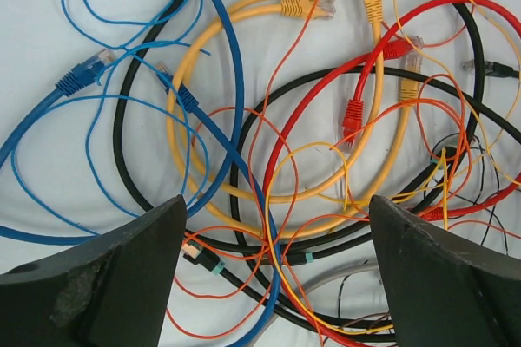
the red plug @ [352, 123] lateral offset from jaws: right by 6 cm
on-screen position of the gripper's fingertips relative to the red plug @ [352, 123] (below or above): below
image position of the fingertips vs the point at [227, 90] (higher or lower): lower
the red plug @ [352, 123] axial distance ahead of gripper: 11 cm
